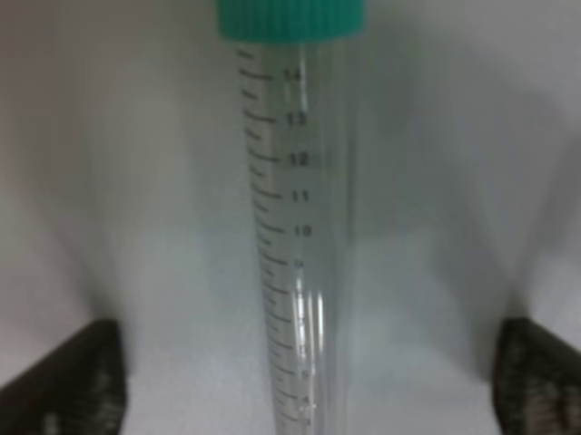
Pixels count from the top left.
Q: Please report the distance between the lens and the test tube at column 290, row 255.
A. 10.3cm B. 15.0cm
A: A
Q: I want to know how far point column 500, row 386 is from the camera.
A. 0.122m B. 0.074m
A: A
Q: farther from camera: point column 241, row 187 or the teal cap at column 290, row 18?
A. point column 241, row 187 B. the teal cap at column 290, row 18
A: A
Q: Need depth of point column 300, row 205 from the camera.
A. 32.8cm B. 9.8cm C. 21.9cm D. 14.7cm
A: B
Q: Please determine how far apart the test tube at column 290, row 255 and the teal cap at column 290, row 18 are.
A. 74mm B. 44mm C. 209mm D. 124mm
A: B
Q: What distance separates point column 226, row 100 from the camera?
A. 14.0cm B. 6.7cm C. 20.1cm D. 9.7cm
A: D
